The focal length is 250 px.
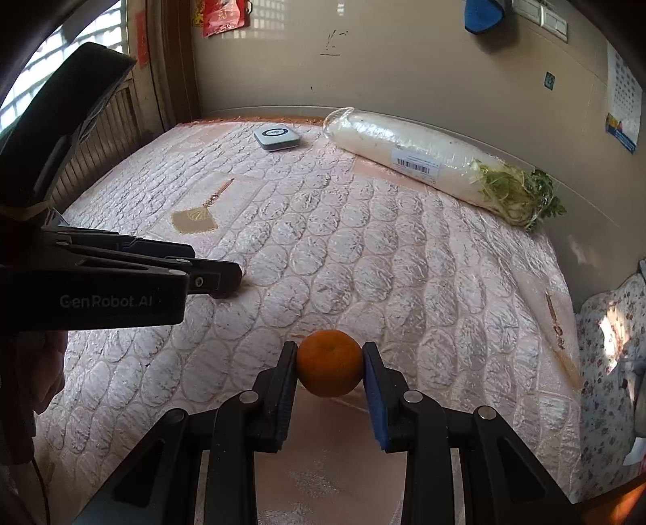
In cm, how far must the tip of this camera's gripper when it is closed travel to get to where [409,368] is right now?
5.6

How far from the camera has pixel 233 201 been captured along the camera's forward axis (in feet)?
0.822

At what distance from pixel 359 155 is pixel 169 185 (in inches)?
10.82

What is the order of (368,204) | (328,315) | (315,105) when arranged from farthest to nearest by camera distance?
1. (315,105)
2. (368,204)
3. (328,315)

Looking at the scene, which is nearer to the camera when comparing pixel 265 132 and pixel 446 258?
pixel 446 258

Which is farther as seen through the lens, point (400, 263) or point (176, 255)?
point (400, 263)

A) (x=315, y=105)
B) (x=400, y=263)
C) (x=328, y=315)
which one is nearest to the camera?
(x=328, y=315)

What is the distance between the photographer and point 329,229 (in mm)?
221

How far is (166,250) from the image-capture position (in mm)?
149

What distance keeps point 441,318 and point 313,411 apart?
0.109m

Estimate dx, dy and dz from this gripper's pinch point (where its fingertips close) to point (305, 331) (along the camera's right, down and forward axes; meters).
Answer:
(-0.014, -0.008, 0.031)

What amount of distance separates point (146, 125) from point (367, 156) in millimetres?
710

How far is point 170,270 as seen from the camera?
0.264 ft

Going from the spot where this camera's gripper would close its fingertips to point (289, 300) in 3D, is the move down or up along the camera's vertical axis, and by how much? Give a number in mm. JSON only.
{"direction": "up", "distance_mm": 27}

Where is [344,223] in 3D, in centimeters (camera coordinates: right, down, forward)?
(1.9, -5.9, 22.7)

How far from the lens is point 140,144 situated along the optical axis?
50.8 centimetres

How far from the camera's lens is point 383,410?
0.070 metres

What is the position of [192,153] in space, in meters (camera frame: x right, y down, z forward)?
(-0.233, -0.236, 0.348)

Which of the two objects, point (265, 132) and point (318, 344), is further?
point (265, 132)

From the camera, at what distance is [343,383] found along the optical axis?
4.00 inches

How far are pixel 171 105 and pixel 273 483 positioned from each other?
3.028ft

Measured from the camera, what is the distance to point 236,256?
0.199 m

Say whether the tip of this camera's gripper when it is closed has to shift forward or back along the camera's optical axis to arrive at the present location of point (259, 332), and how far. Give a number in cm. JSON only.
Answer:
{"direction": "forward", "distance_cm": 3.0}

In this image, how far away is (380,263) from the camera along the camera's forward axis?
0.197 meters

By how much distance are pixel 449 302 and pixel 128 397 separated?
24.8cm

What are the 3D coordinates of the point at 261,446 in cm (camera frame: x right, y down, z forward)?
(-1.9, 4.7, 6.1)

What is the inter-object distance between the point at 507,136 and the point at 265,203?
0.639 metres
